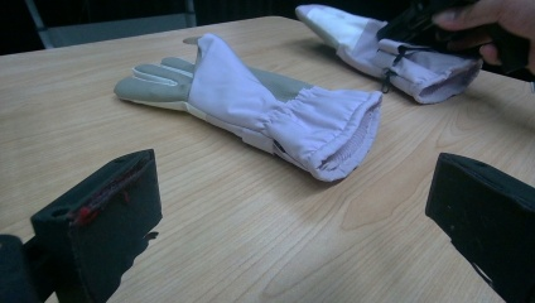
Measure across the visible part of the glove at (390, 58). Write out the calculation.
Real size ≈ 21.2 cm
Endpoints: (309, 27), (464, 88)
Size in pixels = sqrt((464 - 309)^2 + (88 - 27)^2) = 167 px
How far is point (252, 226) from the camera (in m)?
0.157
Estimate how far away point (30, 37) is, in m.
1.014
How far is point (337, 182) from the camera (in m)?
0.189
